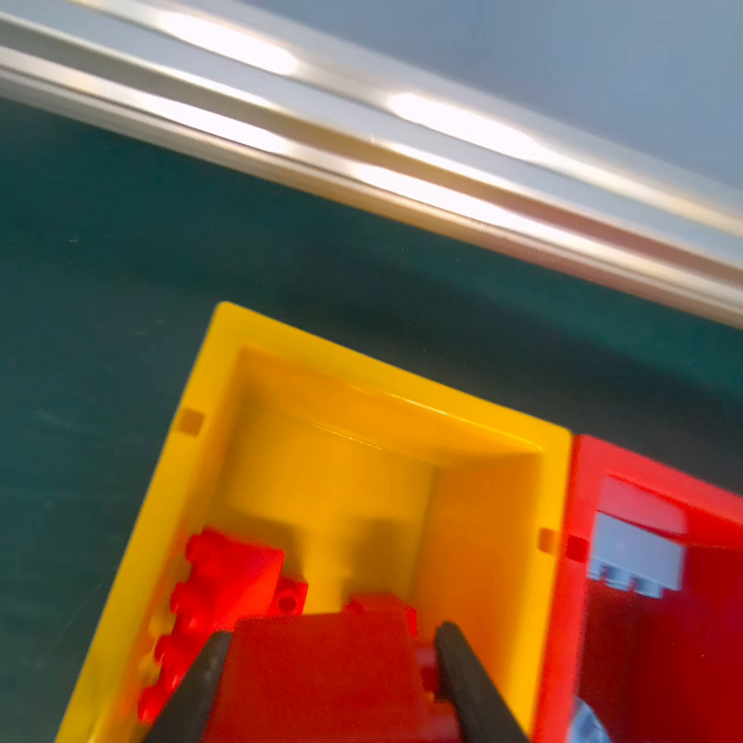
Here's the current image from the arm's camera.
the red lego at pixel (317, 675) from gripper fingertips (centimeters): 2.1
